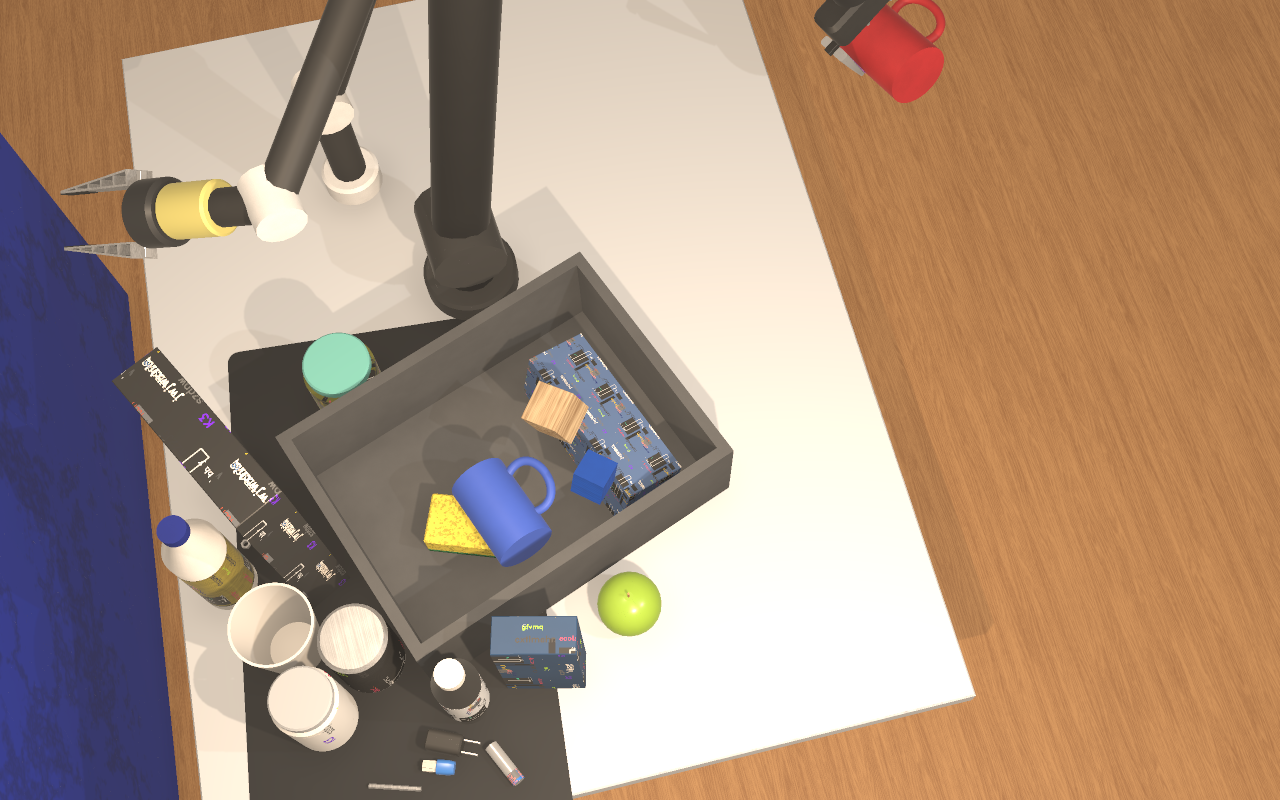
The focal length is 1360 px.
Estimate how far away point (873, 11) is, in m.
1.433
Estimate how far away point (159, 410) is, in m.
1.302
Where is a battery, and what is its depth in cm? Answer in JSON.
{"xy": [504, 763], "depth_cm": 144.6}
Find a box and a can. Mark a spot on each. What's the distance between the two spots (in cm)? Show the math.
Box: pixel (605, 421), depth ~ 152.5 cm
Can: pixel (361, 648), depth ~ 140.1 cm
Offset across the image ~ 34.0 cm
Depth offset = 152.5 - 140.1 = 12.4 cm
Total distance = sqrt(offset across the image**2 + depth offset**2) = sqrt(34.0**2 + 12.4**2) = 36.2 cm
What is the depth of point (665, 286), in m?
1.683
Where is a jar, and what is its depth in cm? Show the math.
Pixel: (312, 708)
Edge pixels: (289, 735), (336, 681)
Size in pixels = sqrt((336 - 289)**2 + (735 - 681)**2) = 72 px
Actual size ~ 6.9 cm
Depth = focal length * actual size / size in pixels = 1360 * 6.9 / 72 = 130.3 cm
